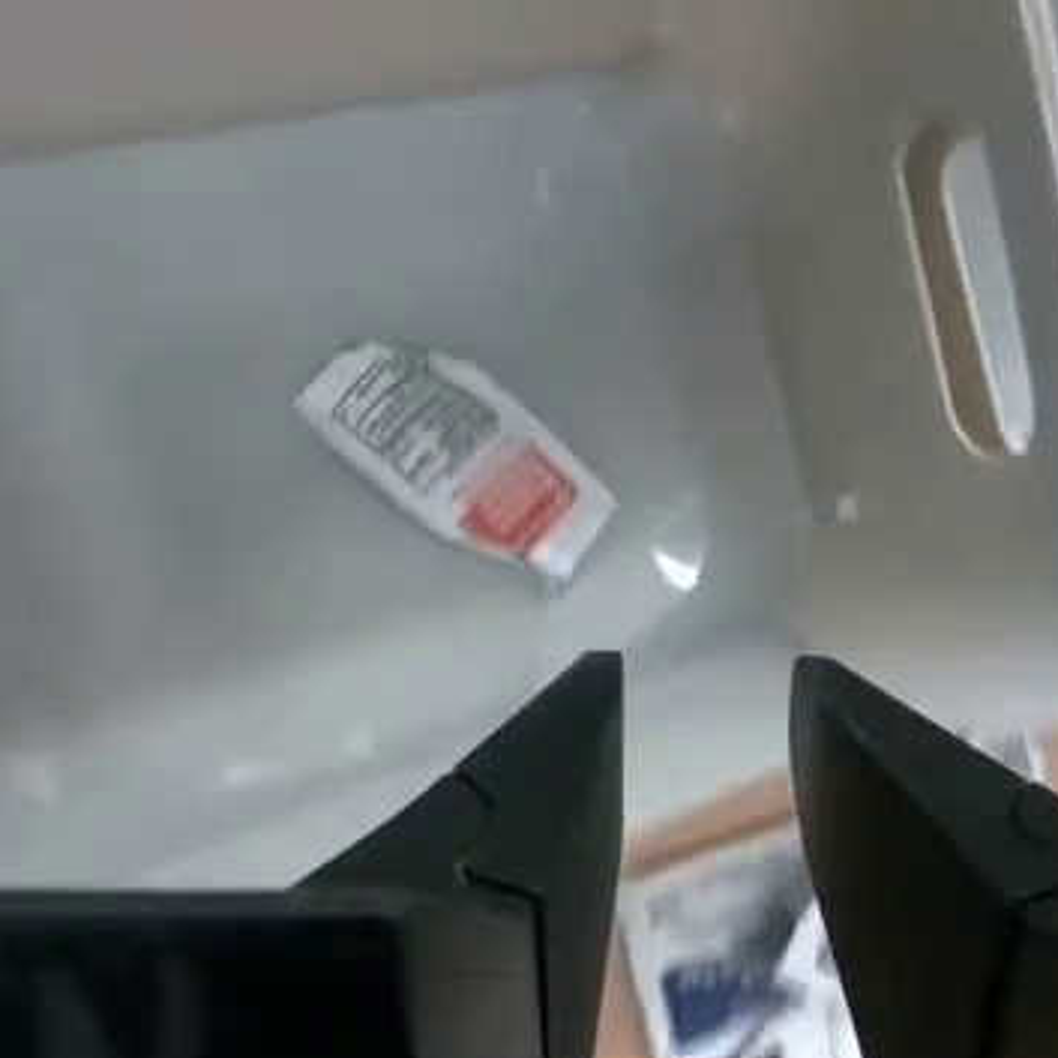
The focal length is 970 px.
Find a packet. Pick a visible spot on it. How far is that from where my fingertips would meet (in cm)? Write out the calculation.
Where the fingertips would meet: pixel (716, 718), depth ≈ 11.0 cm
Packet: pixel (403, 406), depth ≈ 18.6 cm
Ahead = object depth - fingertip depth = 18.6 - 11.0 = 7.6 cm
Right of the fingertips ≈ -5.3 cm
Down from the fingertips ≈ -4.6 cm
Distance = sqrt(ahead^2 + right^2 + down^2) = sqrt(7.6^2 + (-5.3)^2 + (-4.6)^2) = 10.3 cm
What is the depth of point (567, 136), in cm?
19.6
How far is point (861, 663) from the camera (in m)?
0.186
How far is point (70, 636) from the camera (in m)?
0.169
